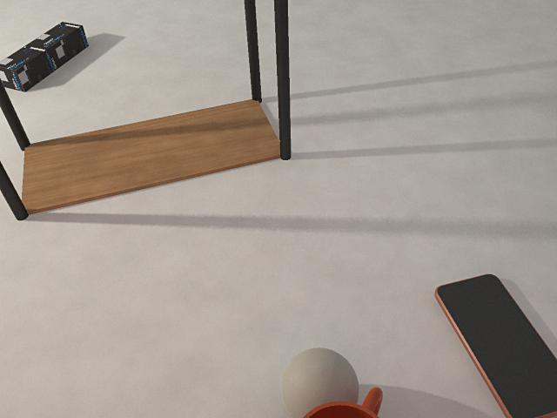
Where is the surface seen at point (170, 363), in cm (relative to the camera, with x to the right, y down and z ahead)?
(-10.8, 15.5, 51.8)

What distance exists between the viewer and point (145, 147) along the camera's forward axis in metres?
0.759

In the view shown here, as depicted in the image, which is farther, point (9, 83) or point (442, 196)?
point (9, 83)

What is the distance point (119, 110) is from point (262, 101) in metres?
0.233

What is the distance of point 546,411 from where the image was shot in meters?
0.463

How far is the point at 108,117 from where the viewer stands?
0.829 metres

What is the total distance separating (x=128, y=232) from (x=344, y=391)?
0.349 m

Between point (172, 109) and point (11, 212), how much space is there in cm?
29.2

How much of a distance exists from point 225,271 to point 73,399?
7.98 inches

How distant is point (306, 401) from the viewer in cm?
42.6

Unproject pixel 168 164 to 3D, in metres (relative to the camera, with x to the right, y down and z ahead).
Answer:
(-0.155, -0.063, 0.731)

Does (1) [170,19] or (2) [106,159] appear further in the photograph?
(1) [170,19]

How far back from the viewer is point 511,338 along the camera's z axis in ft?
1.692

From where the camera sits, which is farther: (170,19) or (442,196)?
(170,19)

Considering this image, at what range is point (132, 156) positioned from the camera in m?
0.746

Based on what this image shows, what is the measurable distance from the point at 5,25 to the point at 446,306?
3.403ft

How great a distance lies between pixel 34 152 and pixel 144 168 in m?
0.175

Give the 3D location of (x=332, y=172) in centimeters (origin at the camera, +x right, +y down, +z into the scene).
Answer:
(7.5, -5.0, 71.5)

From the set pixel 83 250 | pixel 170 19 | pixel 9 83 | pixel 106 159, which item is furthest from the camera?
pixel 170 19

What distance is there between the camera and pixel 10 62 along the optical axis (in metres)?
0.881

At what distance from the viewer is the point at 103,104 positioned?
0.857 metres

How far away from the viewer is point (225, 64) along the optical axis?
0.936 m

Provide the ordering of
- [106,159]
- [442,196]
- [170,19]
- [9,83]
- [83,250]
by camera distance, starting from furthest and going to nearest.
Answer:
[170,19]
[9,83]
[106,159]
[442,196]
[83,250]
